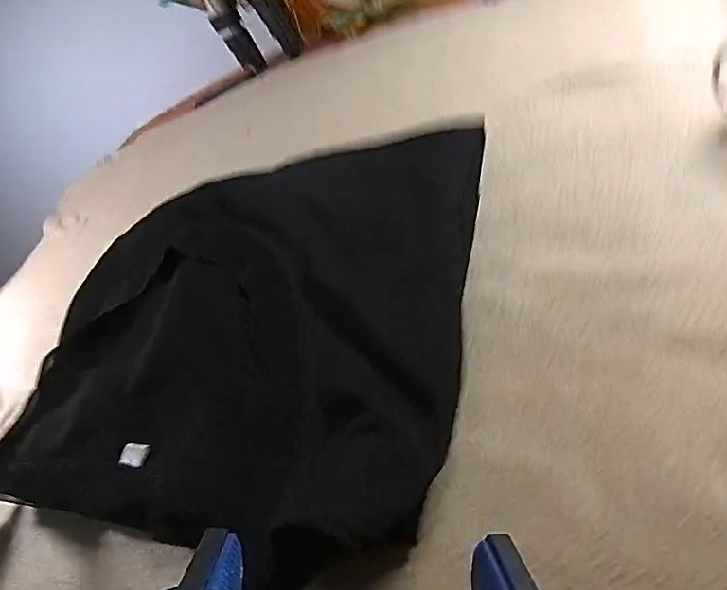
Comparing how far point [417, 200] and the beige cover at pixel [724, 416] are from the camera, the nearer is the beige cover at pixel [724, 416].
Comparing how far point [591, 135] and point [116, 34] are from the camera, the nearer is point [591, 135].
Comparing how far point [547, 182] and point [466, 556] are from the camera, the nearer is point [466, 556].
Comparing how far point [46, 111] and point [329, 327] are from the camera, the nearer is point [329, 327].
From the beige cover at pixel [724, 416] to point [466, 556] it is 3.2 inches.
